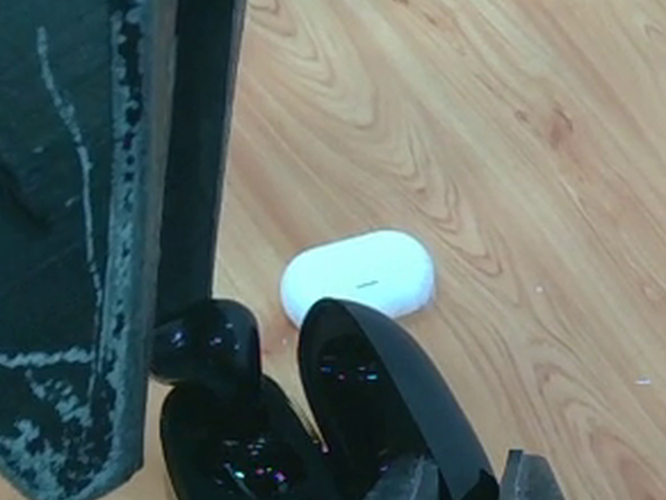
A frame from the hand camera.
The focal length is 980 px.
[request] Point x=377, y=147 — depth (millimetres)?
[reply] That's 491 millimetres.
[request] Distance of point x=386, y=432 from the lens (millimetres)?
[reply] 144 millimetres from the camera.
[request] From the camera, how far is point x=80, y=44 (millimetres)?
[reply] 93 millimetres or so.
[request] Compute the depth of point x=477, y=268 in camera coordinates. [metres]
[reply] Looks like 0.455 metres.
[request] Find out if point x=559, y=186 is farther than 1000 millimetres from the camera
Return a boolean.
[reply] False
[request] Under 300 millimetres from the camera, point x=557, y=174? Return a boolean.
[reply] False
